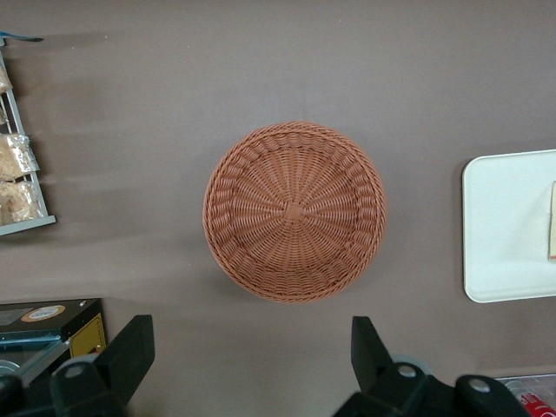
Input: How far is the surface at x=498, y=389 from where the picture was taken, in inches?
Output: 3.7 inches
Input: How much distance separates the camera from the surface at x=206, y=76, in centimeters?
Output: 55.8 centimeters
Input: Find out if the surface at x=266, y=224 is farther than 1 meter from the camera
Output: no
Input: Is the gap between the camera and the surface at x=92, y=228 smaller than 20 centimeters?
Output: no
